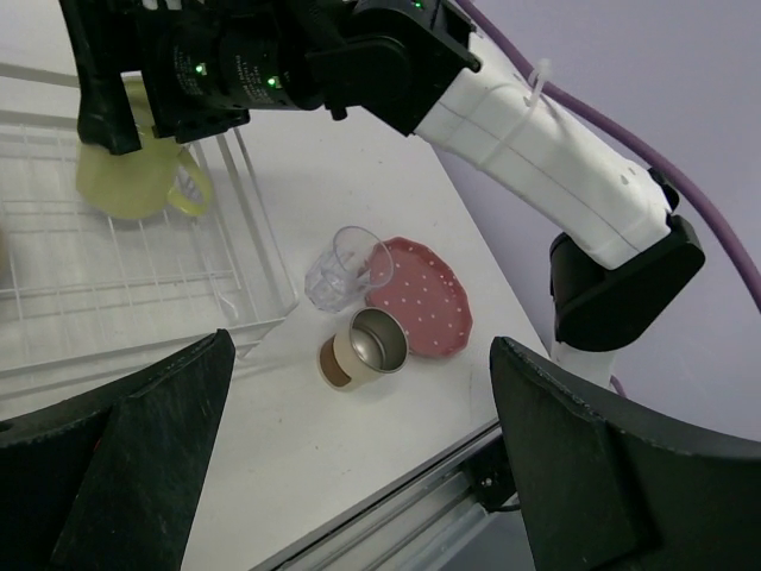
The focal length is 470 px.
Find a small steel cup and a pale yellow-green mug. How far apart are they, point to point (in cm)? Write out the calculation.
Small steel cup: at (376, 330), depth ≈ 55.2 cm
Pale yellow-green mug: at (131, 187), depth ≈ 40.9 cm
Offset in the image plane ≈ 25.7 cm
Depth offset = 55.2 - 40.9 = 14.3 cm
Distance = √(offset in the image plane² + depth offset²) = √(25.7² + 14.3²) = 29.4 cm
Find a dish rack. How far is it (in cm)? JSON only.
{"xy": [104, 294], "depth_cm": 44.0}
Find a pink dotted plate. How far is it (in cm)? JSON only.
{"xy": [423, 296], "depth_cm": 70.2}
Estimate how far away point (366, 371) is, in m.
0.491
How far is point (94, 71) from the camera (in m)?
0.294
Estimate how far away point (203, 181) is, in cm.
44.3
